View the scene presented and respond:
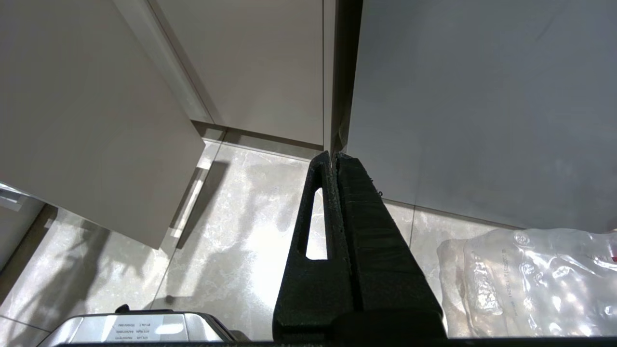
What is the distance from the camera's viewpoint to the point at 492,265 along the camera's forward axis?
0.680 metres

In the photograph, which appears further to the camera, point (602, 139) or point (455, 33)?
point (602, 139)

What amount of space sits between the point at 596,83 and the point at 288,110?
0.522 metres

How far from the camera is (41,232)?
839mm

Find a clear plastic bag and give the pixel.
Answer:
(530, 279)

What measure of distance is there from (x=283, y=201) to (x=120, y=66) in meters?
0.497

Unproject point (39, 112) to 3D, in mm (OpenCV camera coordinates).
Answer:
(-354, -79, 405)

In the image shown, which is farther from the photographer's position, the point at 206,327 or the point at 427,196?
the point at 427,196

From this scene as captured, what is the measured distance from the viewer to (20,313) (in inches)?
30.28

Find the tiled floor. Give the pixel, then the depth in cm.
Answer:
(232,217), 85.4 cm

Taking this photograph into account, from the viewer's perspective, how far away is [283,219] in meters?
0.849

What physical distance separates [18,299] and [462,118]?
1.093m

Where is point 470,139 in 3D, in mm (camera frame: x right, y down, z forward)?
(255, -53, 497)

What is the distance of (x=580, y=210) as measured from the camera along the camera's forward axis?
0.571 meters

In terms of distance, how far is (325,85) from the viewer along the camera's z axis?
1.994 feet

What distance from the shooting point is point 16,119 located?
38.0 cm

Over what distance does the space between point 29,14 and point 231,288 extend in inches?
25.56

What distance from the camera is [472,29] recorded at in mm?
339

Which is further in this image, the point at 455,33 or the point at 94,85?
the point at 94,85
